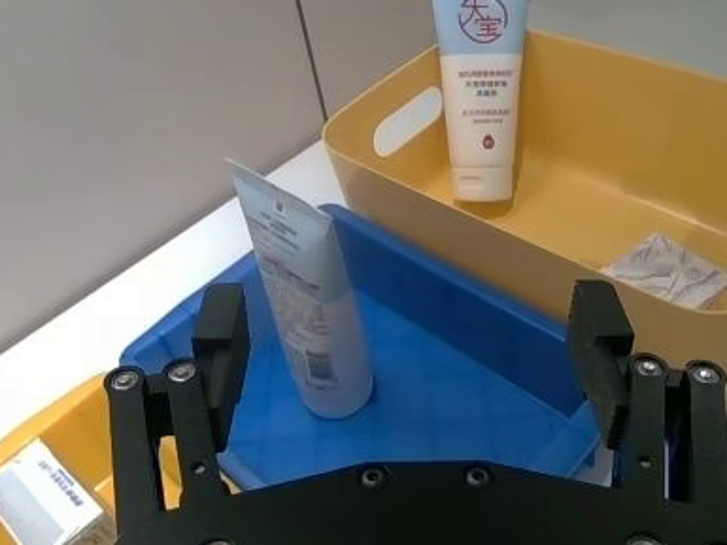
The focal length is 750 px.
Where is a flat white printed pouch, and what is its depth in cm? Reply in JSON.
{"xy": [665, 270], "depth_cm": 50.8}
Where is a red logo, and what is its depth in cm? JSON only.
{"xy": [484, 19], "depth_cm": 50.0}
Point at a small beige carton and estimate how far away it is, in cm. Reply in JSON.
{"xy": [53, 510], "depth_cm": 29.3}
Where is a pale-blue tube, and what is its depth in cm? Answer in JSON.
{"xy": [299, 310], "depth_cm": 40.1}
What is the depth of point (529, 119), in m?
0.633
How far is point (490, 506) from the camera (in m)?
0.116
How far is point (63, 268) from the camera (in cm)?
54.8
